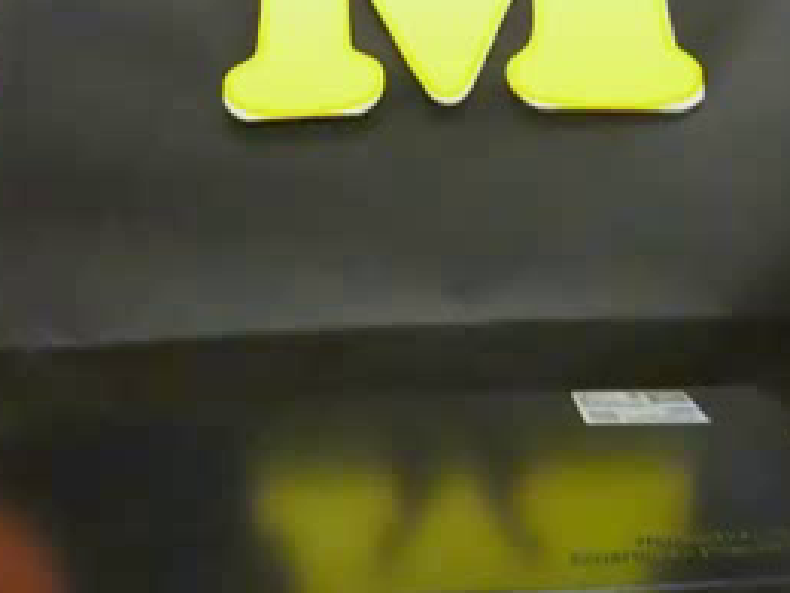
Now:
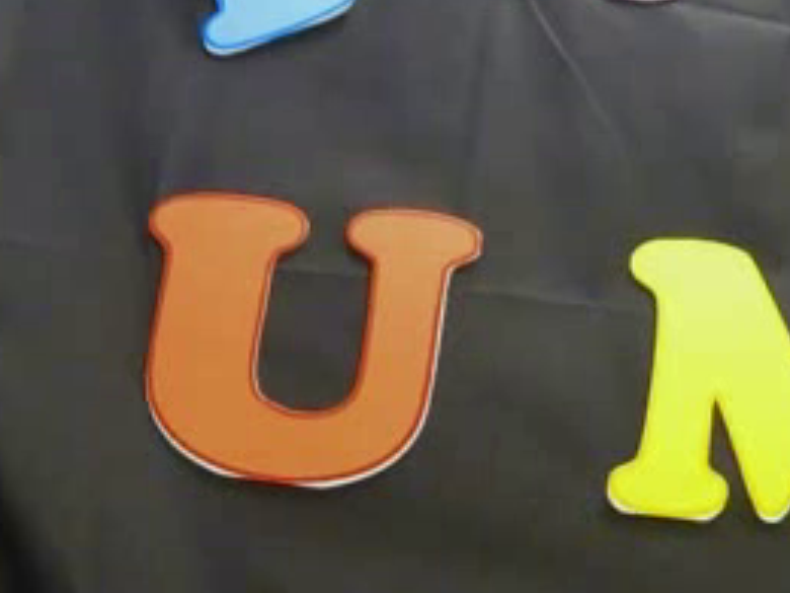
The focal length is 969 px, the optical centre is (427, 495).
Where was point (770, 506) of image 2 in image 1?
[446, 84]
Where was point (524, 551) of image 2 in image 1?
[138, 195]
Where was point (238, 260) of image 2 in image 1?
out of view
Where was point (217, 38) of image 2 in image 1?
out of view
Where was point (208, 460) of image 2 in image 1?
out of view
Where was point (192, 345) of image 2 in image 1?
out of view
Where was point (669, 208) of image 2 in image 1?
out of view
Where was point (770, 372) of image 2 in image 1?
out of view
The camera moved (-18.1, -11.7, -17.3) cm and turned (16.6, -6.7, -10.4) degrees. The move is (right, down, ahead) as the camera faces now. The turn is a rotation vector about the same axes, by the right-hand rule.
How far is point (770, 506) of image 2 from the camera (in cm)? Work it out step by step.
Match in image 1: (446, 84)
Lens distortion: too large to triangulate
Estimated depth ≈ 80.8 cm
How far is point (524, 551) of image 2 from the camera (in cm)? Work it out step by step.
Match in image 1: (138, 195)
Lens distortion: too large to triangulate
Estimated depth ≈ 81.7 cm
